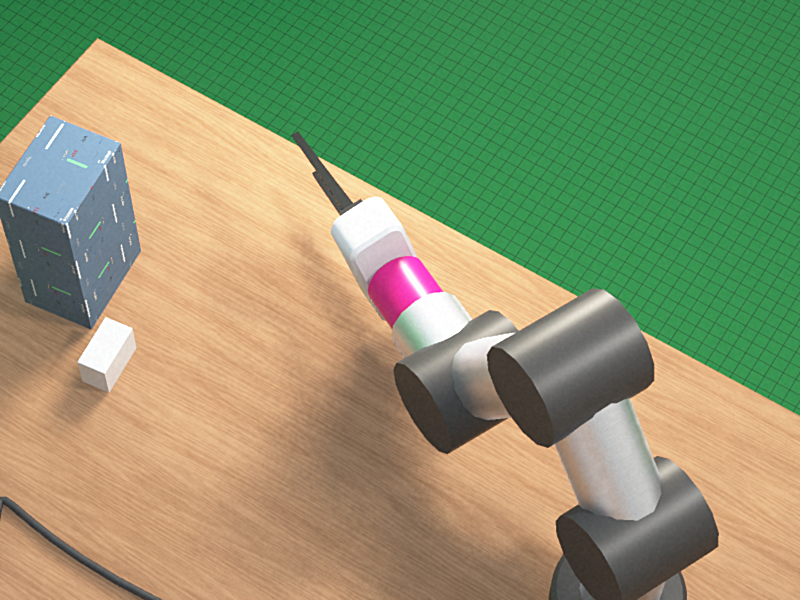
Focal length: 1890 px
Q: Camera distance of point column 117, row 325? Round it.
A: 5 ft
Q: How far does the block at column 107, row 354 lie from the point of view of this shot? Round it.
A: 5 ft
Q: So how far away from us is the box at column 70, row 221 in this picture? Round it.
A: 5 ft
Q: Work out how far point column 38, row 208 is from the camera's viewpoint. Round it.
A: 5 ft
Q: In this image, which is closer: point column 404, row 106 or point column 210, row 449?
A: point column 210, row 449
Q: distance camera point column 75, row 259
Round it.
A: 5 ft
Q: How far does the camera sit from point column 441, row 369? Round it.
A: 5 ft
